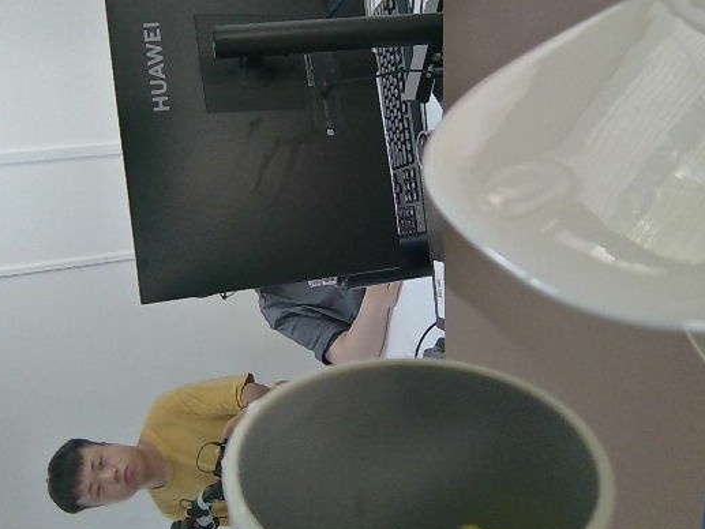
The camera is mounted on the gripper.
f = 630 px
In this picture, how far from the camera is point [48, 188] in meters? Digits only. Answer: 2.369
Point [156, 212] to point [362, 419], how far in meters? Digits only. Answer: 0.592
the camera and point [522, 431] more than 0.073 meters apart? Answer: yes
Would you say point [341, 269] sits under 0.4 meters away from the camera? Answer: no
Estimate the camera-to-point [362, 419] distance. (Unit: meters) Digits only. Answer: 0.174
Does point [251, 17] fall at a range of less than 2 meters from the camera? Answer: yes
